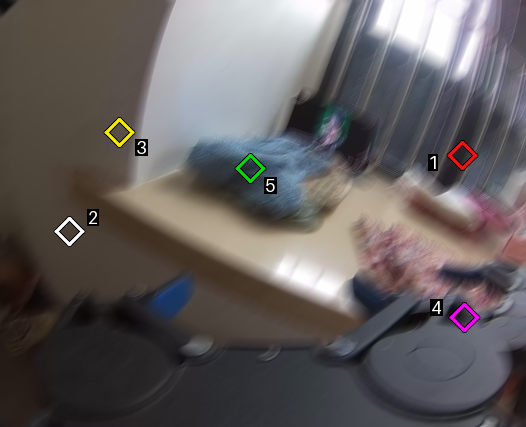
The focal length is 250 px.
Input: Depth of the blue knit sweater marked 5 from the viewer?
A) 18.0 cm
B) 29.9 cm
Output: B
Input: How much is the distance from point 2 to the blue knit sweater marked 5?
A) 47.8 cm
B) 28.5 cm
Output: B
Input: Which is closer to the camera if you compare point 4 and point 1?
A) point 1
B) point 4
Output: B
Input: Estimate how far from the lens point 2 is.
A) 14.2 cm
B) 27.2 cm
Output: B
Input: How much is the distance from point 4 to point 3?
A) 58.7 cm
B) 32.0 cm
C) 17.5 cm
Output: B
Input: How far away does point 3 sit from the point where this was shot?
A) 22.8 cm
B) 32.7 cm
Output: A
